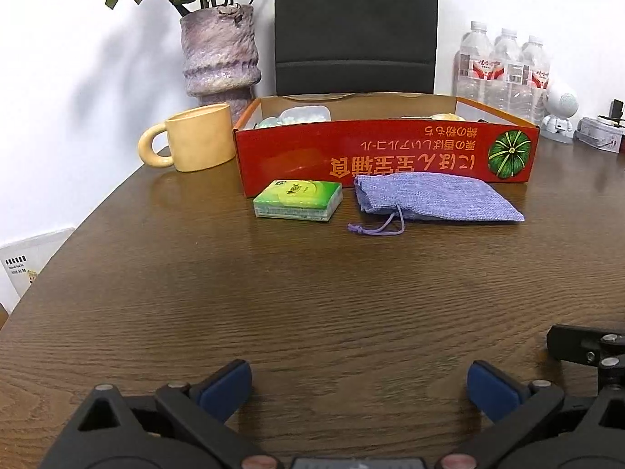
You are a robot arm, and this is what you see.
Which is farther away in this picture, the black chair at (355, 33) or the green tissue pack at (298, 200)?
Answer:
black chair
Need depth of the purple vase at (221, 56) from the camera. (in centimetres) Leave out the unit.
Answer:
39.8
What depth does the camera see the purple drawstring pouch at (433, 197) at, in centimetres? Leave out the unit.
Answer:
28.5
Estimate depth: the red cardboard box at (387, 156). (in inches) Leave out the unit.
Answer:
12.3
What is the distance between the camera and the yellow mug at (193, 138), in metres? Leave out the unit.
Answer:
0.368
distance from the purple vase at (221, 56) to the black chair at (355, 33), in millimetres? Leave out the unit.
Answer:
205
